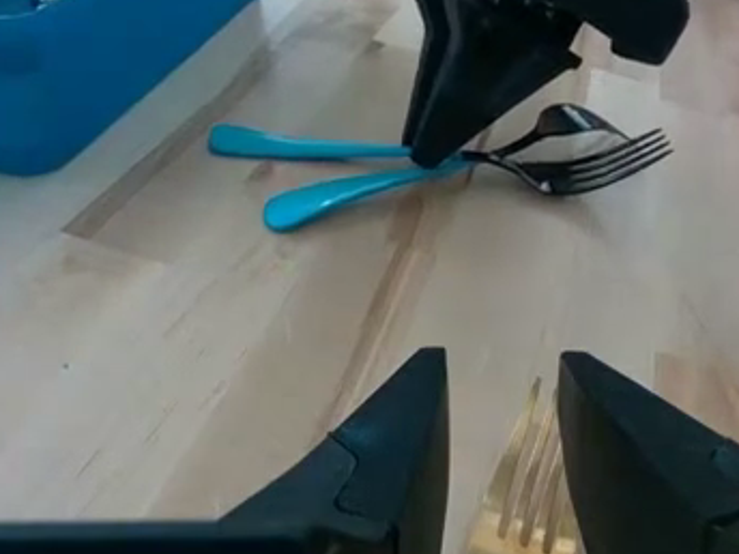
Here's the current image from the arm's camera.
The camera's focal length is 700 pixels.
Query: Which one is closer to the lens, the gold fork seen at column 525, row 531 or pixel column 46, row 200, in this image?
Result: Of the gold fork seen at column 525, row 531 and pixel column 46, row 200, nearest the camera position is the gold fork seen at column 525, row 531.
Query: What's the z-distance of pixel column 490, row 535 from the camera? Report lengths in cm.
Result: The z-distance from the camera to pixel column 490, row 535 is 18.3 centimeters.
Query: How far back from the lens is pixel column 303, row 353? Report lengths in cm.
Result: The camera is separated from pixel column 303, row 353 by 23.2 centimeters.
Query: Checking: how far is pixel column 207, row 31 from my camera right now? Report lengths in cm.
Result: In this image, the depth of pixel column 207, row 31 is roughly 38.6 centimeters.
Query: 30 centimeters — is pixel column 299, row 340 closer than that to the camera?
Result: Yes
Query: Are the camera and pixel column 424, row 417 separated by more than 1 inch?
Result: Yes
